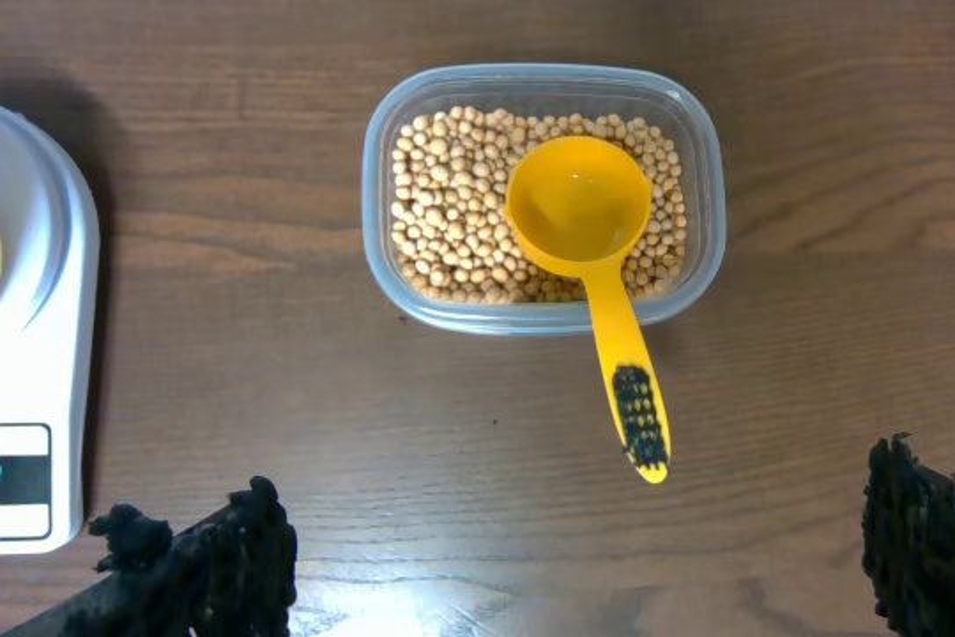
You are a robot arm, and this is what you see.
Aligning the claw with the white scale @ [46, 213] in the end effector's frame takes 24.1 cm to the left and 0.4 cm up.
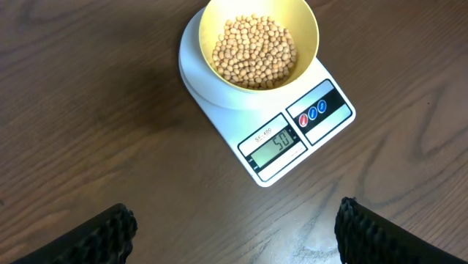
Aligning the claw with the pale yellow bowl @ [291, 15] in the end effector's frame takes 6.1 cm to the right and 7.3 cm up.
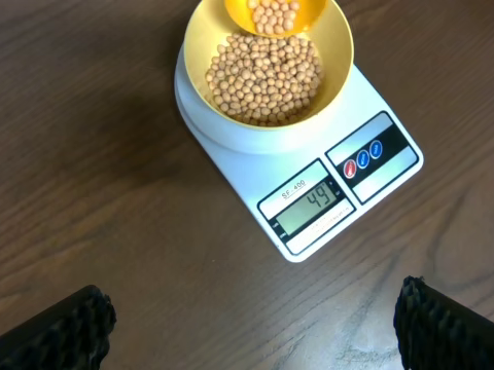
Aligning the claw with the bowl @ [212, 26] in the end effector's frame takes 3.1 cm to the left and 7.0 cm up.
